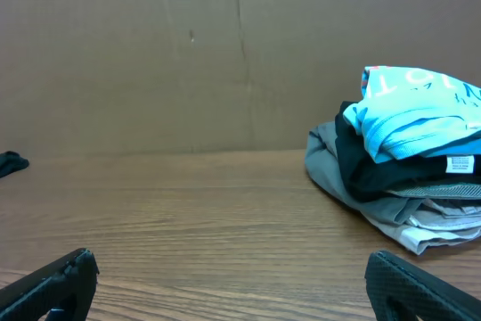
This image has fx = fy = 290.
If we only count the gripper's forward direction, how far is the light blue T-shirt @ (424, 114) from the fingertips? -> about 24.3 cm
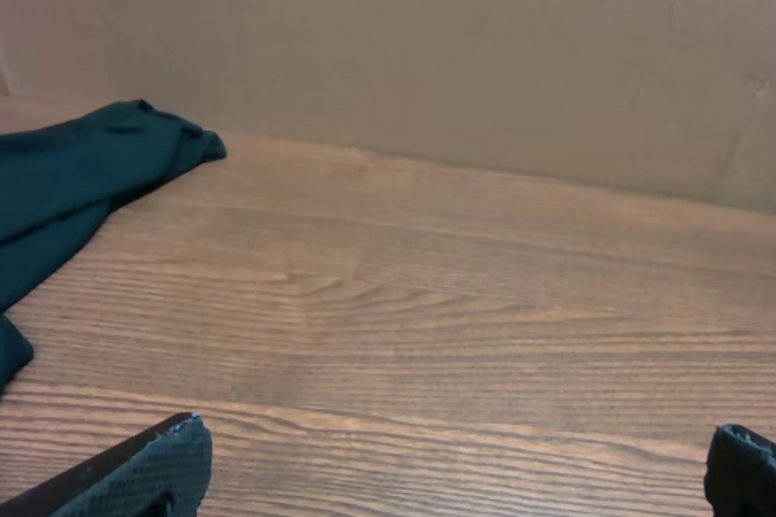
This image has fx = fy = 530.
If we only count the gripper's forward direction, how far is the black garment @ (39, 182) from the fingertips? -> about 29.5 cm
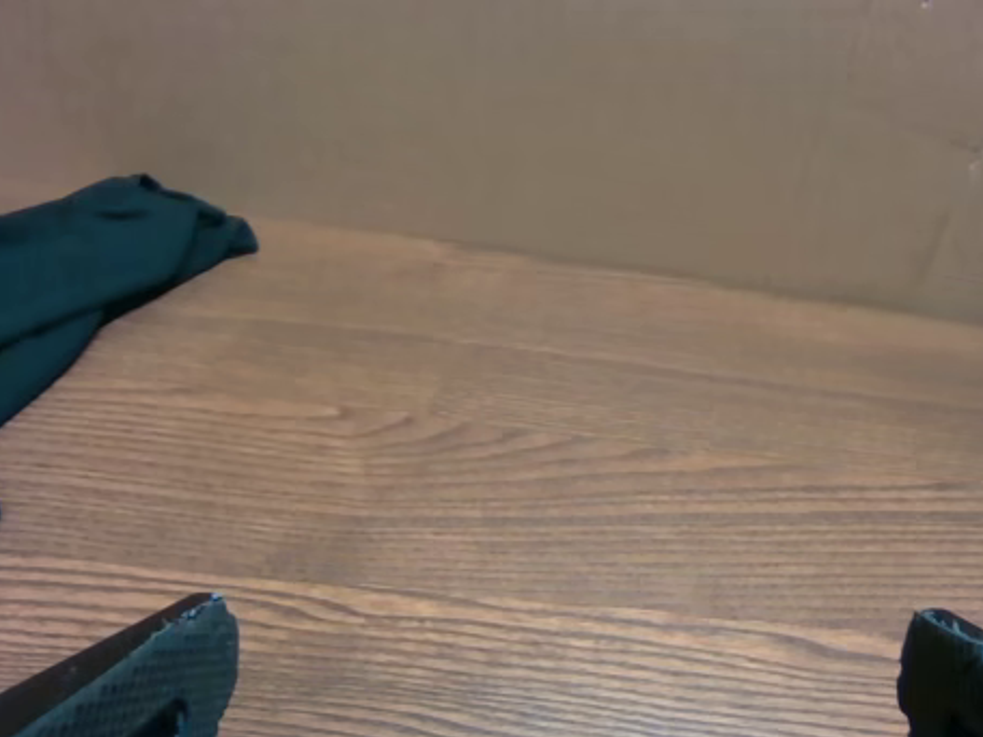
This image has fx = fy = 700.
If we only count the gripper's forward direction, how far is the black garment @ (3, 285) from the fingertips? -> about 29.4 cm
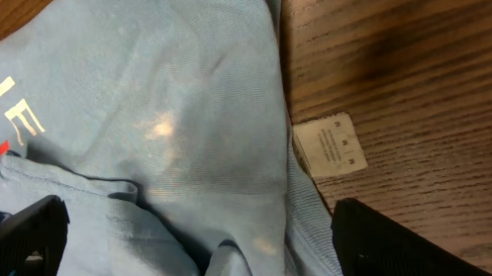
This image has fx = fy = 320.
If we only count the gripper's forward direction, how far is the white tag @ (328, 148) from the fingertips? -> about 4.6 cm
